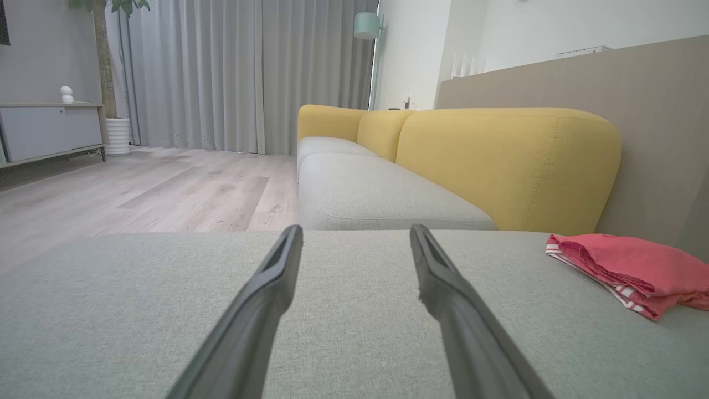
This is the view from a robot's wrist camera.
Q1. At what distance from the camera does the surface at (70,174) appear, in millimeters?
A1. 1907 mm

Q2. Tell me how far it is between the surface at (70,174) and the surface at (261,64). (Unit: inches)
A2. 89.5 in

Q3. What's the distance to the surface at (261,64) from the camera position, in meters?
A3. 3.279 m

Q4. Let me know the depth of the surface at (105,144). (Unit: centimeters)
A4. 236.6 cm

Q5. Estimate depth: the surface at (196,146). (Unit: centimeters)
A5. 342.7 cm

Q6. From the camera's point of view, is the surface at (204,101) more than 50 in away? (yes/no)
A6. Yes

